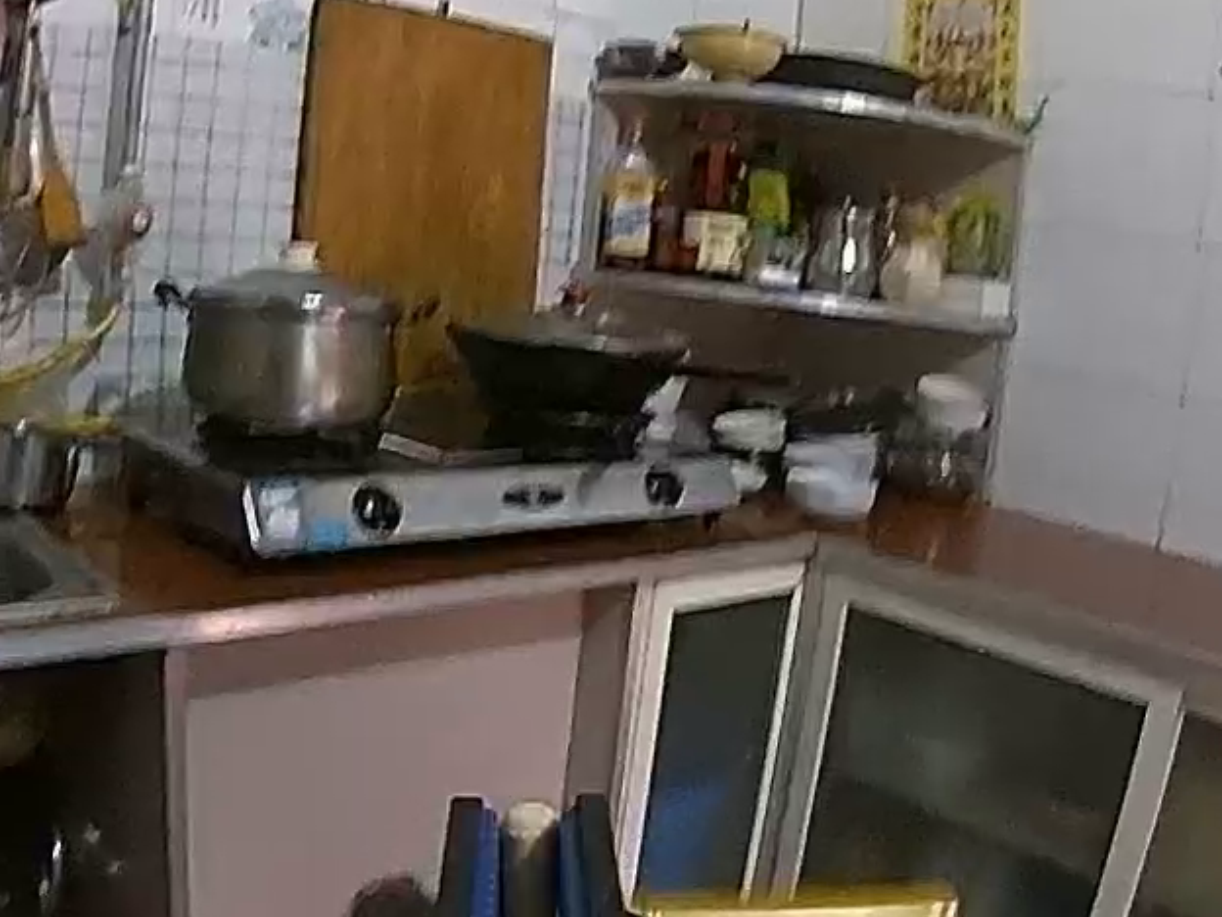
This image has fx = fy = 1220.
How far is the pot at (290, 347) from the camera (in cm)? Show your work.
Real size ≈ 23.4 cm
Edge pixels: (186, 344), (396, 336)
Size in pixels = √((396 - 186)² + (344 - 336)²) = 210 px
Distance from the camera = focal length · real size / size in pixels = 1220 · 23.4 / 210 = 135.9 cm
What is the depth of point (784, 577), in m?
1.60
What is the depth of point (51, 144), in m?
1.37
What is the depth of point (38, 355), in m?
1.44
